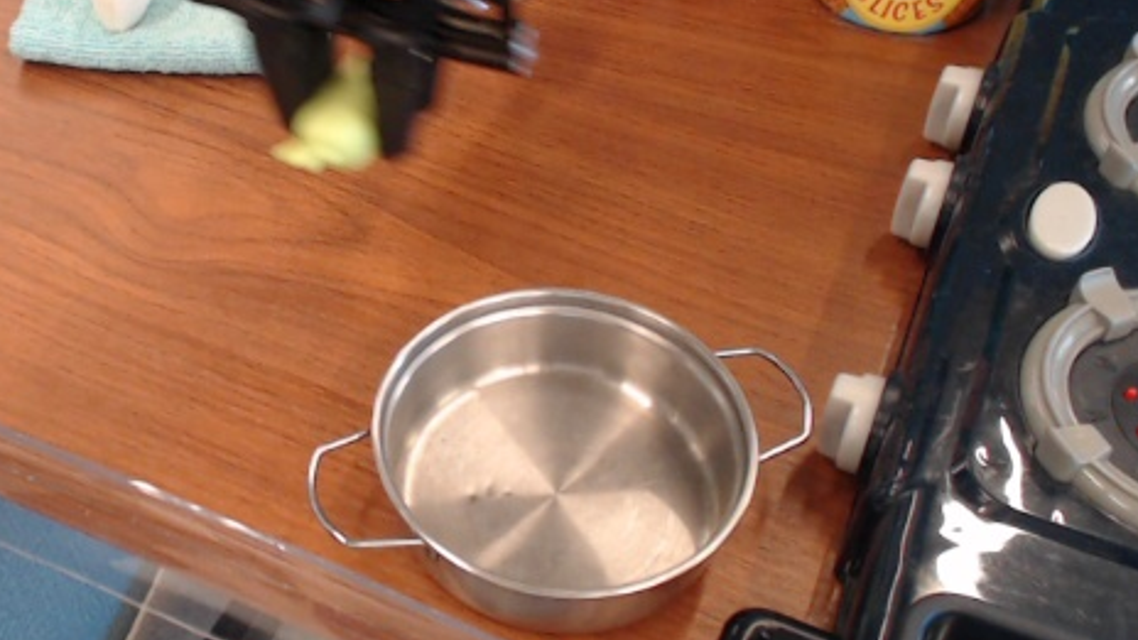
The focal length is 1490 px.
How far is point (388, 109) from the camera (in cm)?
42.1
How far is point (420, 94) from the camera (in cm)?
41.3
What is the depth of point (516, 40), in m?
0.400
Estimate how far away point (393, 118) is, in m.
0.423
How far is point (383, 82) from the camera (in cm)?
41.3
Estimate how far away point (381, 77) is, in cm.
41.2
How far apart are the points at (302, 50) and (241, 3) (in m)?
0.022
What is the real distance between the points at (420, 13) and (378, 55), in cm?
1.6
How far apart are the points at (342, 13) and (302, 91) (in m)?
0.031
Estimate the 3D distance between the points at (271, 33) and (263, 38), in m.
0.004
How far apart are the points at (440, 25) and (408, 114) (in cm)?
2.9
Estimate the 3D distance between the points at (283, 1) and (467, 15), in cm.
5.2
